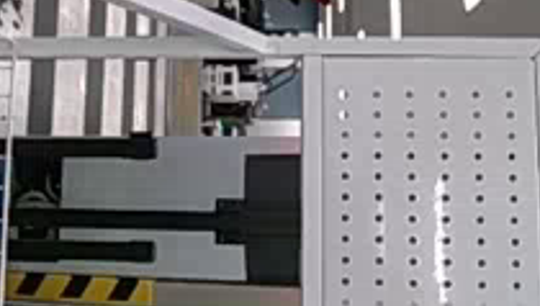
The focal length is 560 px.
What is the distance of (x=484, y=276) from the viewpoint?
444 millimetres

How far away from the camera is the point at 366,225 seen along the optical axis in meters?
0.44

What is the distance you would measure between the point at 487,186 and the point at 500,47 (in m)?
0.11

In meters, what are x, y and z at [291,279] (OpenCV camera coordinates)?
(0.049, 0.322, 1.460)

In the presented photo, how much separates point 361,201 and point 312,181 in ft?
0.13

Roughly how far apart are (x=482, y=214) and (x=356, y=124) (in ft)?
0.38

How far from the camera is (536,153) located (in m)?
0.45

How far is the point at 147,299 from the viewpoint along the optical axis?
6.768 feet

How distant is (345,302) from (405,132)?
138 millimetres

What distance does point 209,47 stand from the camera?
455 millimetres

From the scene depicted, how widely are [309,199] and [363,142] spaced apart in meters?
0.06

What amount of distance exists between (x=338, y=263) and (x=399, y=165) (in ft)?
0.29

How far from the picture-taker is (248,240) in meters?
1.37

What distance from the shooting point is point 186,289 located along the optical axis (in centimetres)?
211.1

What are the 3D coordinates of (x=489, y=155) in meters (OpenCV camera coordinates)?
(0.164, 0.001, 0.450)

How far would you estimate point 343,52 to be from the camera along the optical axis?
0.45 meters

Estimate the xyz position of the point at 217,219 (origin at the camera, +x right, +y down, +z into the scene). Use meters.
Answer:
(-0.132, 0.161, 1.351)

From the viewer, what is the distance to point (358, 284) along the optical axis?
0.44m
